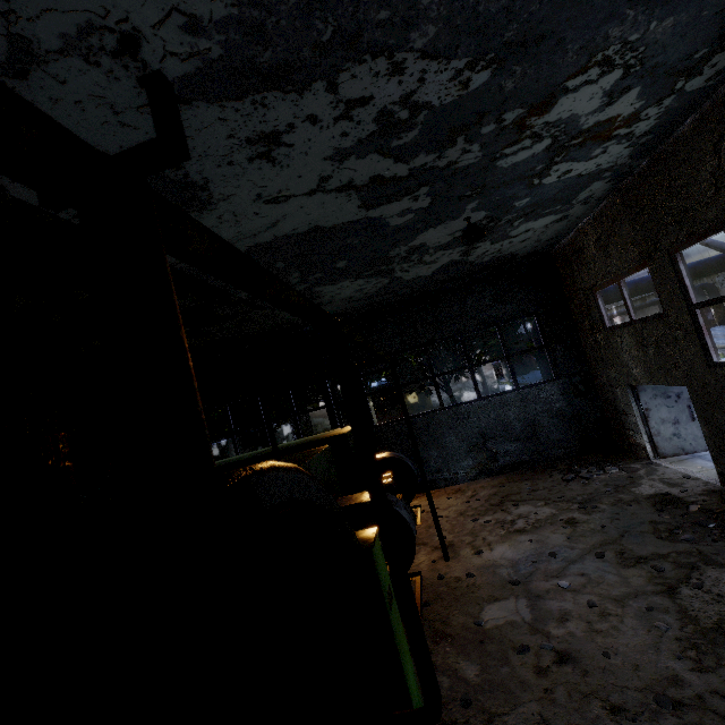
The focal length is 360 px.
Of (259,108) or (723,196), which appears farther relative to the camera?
(723,196)

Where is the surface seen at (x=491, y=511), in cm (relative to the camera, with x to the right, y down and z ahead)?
(343, 398, 968)

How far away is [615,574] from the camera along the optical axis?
19.4 ft

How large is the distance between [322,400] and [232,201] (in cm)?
1448

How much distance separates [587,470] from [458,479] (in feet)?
12.9

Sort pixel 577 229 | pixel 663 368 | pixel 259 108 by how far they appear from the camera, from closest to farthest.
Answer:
pixel 259 108
pixel 663 368
pixel 577 229

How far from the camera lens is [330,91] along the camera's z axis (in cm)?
360

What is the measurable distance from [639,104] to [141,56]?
6.42m

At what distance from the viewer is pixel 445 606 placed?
629 centimetres

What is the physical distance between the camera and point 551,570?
6488mm

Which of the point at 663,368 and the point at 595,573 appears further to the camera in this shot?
the point at 663,368

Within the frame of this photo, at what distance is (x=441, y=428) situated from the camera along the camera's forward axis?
1280cm

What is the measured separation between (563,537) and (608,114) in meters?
7.55

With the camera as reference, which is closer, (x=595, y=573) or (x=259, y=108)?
(x=259, y=108)

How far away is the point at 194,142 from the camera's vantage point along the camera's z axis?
3.77 metres

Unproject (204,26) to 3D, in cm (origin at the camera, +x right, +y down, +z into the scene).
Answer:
(-119, -253, 273)

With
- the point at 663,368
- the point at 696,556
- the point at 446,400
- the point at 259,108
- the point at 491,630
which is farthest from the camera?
the point at 446,400

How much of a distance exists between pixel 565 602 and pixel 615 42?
7.42 metres

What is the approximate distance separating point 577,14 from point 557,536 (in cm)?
832

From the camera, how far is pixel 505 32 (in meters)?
3.49

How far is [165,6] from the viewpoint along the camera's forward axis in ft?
8.33

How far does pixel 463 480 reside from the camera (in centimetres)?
1261

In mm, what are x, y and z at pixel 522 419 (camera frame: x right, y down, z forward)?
(5476, 1954, 12383)
